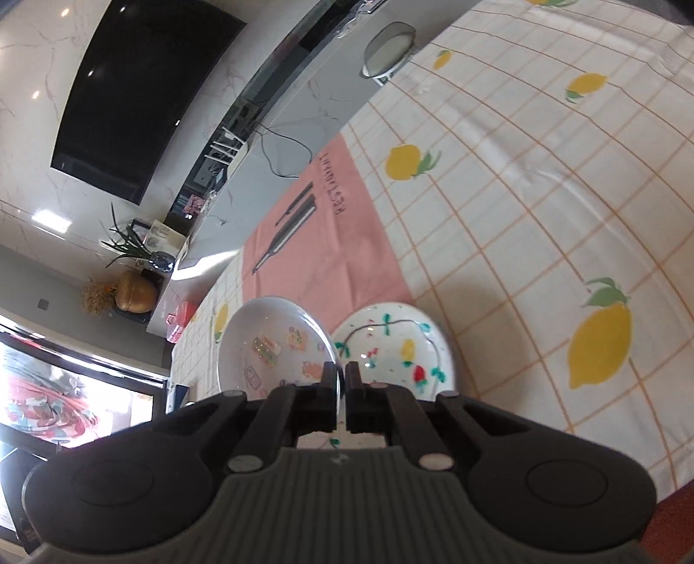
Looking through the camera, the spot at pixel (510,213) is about 213mm away.
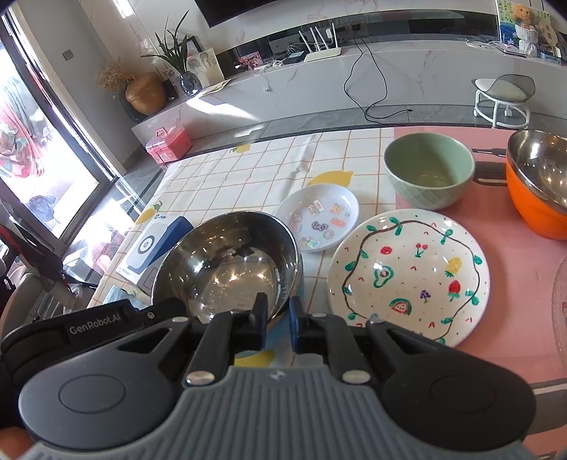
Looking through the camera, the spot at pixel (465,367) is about 52mm away.
